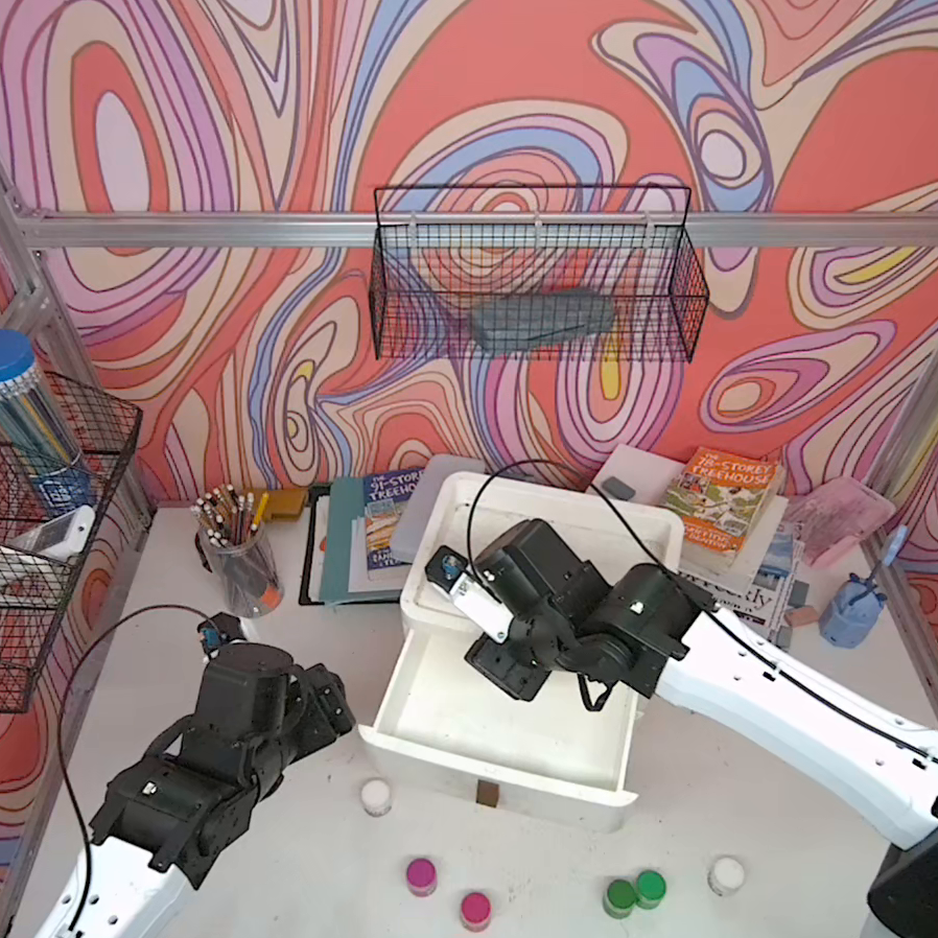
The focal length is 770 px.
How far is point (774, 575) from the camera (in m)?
1.084
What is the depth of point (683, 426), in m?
1.166
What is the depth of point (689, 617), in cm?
51.8
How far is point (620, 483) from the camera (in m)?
1.121
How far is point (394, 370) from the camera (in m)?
1.085
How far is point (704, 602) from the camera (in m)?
0.522
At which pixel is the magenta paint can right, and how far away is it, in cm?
(475, 910), 80.9 cm
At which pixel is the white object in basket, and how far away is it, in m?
(55, 538), 0.738 m
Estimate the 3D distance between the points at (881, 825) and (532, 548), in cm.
28.4
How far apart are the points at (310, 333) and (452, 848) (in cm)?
69.3
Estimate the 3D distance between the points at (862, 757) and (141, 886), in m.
0.445
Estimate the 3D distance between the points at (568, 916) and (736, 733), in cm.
41.9
